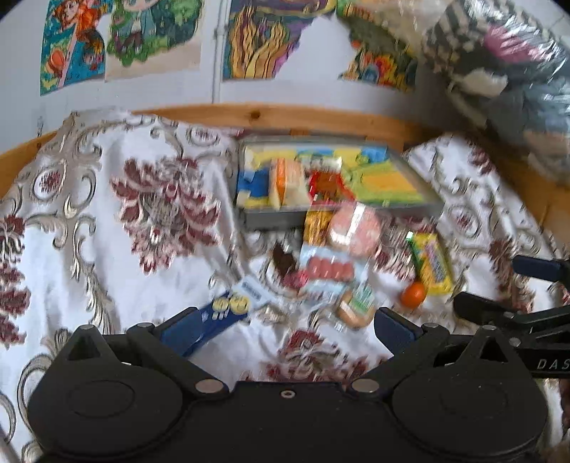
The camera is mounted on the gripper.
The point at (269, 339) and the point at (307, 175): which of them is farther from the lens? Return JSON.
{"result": "point at (307, 175)"}

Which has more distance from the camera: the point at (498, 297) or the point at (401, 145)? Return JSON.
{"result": "point at (401, 145)"}

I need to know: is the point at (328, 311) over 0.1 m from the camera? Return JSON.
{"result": true}

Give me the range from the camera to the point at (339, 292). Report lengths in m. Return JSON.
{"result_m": 0.328}

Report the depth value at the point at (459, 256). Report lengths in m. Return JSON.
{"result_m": 0.377}

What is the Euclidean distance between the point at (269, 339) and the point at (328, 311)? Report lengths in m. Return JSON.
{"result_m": 0.082}

